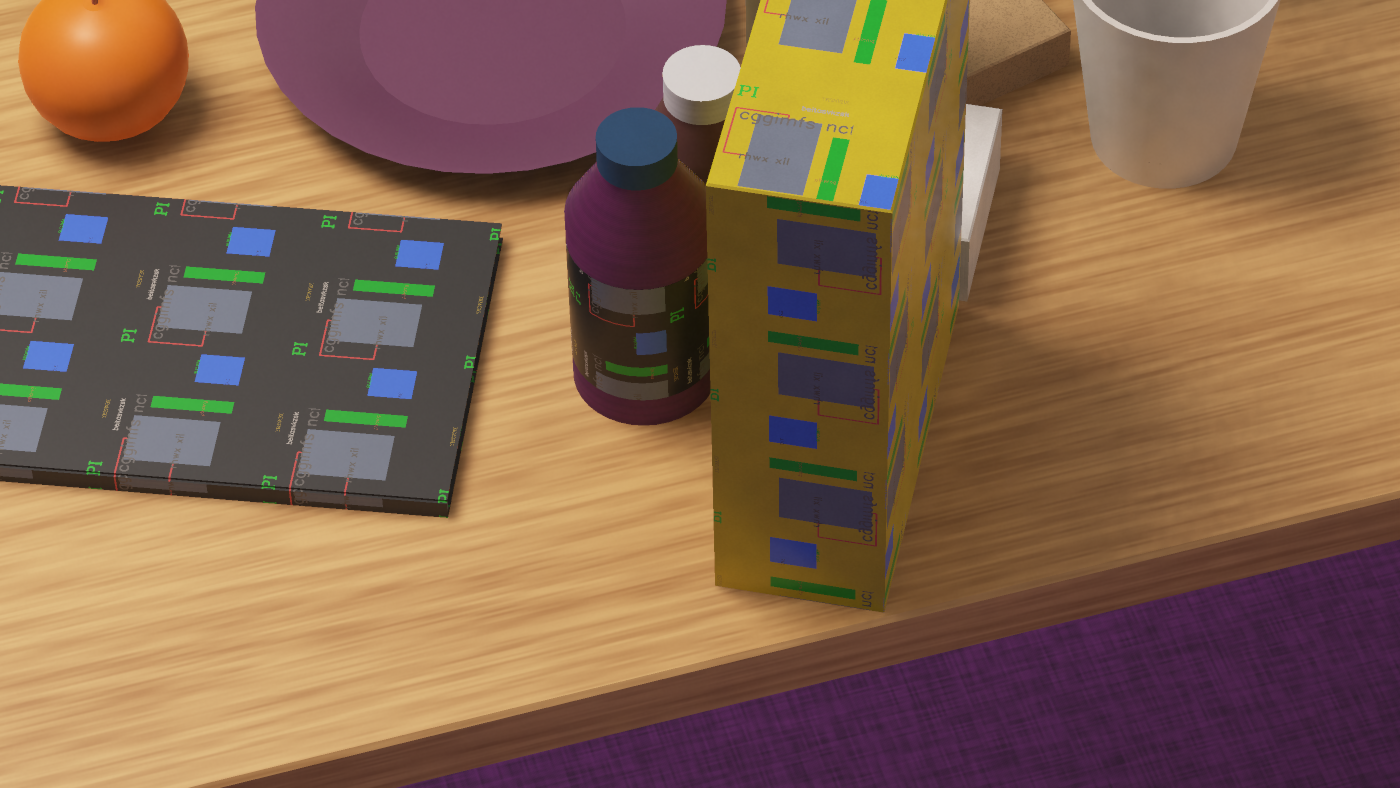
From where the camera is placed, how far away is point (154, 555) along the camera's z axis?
180.2 centimetres

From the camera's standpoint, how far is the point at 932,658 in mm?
2950

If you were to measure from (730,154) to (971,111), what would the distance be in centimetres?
28.5

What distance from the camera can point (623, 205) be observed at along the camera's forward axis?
1763 millimetres

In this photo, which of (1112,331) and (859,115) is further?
(1112,331)

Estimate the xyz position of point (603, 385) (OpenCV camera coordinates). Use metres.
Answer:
(-0.037, -0.003, 1.828)

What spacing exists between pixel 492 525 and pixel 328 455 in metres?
0.07

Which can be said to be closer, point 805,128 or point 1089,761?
point 805,128

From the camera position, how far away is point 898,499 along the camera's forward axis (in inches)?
69.51

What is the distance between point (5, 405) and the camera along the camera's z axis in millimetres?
1839

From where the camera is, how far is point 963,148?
1.80m

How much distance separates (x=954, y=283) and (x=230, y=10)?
1.141 ft

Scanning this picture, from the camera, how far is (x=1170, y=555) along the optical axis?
179.7 cm

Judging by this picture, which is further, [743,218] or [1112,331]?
[1112,331]

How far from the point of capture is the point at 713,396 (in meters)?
1.70

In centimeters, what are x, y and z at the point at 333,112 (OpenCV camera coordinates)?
(-14.8, -11.4, 192.9)

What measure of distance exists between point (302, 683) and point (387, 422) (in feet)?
0.40

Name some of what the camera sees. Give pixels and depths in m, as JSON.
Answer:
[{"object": "bottle", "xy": [638, 274], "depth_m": 1.774}]
